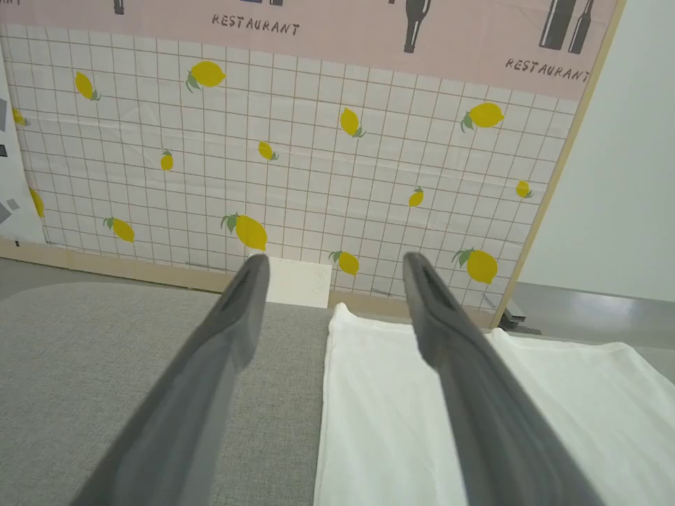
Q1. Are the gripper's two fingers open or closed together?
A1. The gripper's fingers are open, with a gap between them.

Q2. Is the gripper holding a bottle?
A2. No, it's holding nothing.

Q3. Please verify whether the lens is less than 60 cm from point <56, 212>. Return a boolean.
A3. false

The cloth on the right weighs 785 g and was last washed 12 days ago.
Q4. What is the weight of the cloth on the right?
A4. 785 g

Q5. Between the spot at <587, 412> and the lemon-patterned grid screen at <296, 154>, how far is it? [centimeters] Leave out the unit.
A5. 68.1

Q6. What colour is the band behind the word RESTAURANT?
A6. Pale pink

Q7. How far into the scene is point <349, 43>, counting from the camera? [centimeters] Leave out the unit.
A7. 68.1

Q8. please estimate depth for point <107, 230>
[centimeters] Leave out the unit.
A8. 89.2

